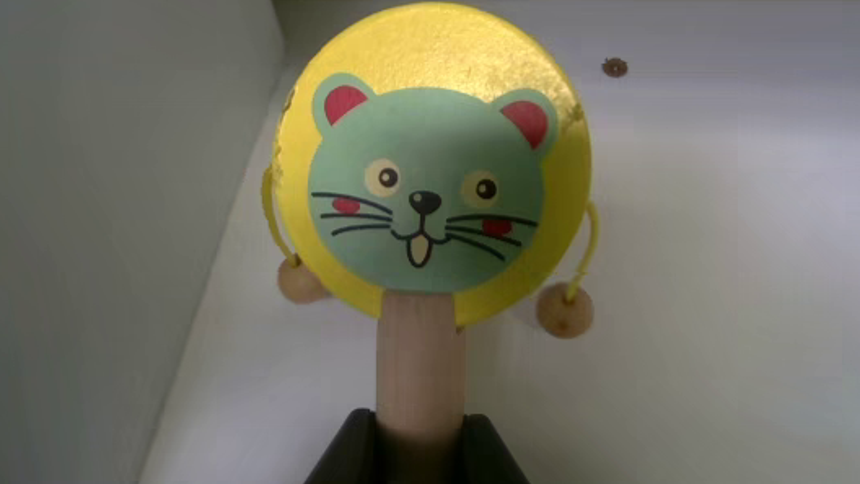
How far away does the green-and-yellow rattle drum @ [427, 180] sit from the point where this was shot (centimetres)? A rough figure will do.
Approximately 8 centimetres
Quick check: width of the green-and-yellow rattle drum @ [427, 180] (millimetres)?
Approximately 47 millimetres
